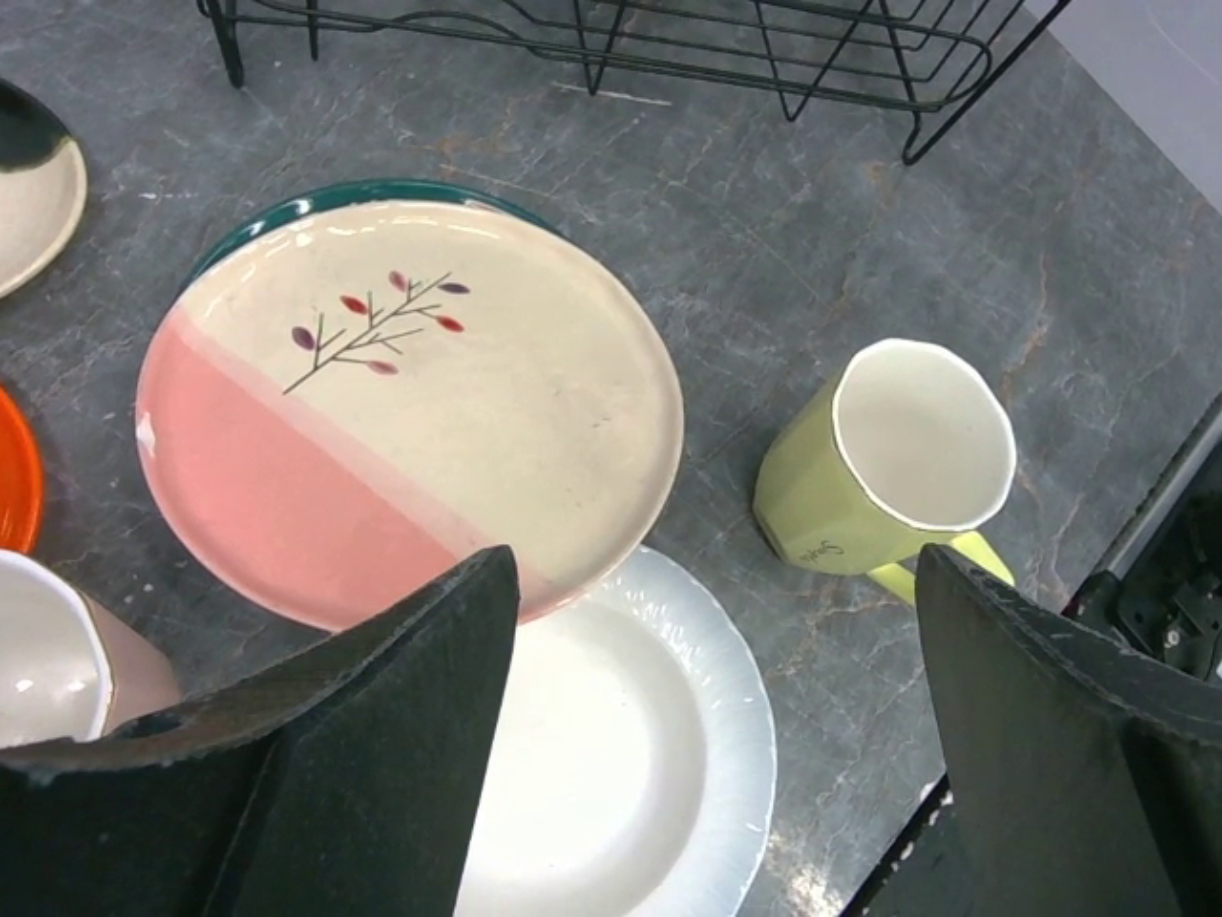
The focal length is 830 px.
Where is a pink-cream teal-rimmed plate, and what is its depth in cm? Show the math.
Position in the image: (411, 402)
Opposite edges: (136, 413), (682, 405)
Size in pixels = √((682 - 136)² + (413 - 405)²) = 546 px
True size ≈ 20.8 cm
Depth = focal length · true size / size in pixels = 830 · 20.8 / 546 = 31.6 cm
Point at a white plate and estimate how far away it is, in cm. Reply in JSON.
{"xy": [621, 747], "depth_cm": 34.2}
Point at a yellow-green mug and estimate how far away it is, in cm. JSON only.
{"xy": [886, 469], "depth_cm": 36.9}
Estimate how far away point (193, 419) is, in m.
0.308
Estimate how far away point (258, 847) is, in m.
0.066
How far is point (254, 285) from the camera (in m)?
0.340
